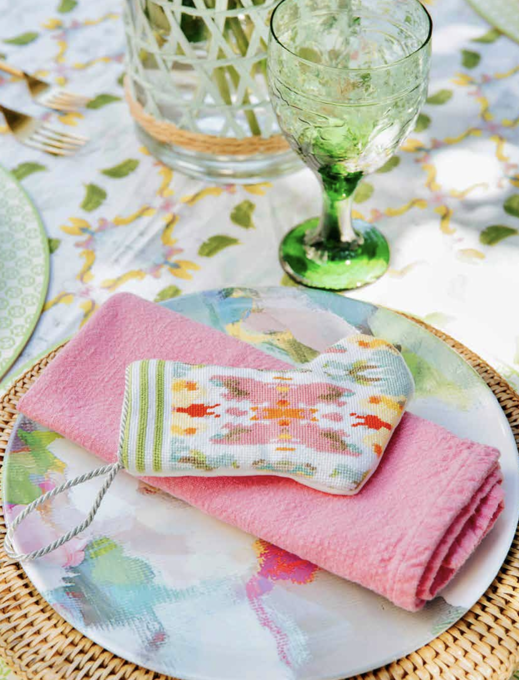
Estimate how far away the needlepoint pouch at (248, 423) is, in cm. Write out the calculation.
Endpoints: (123, 392), (402, 418)
Actual span ≈ 16.9 cm
Apparent span = sqrt((402 - 123)^2 + (418 - 392)^2) = 280 px
Focal length ≈ 820 px
Distance = focal length * actual span / apparent span = 820 * 16.9 / 280 = 49.5 cm
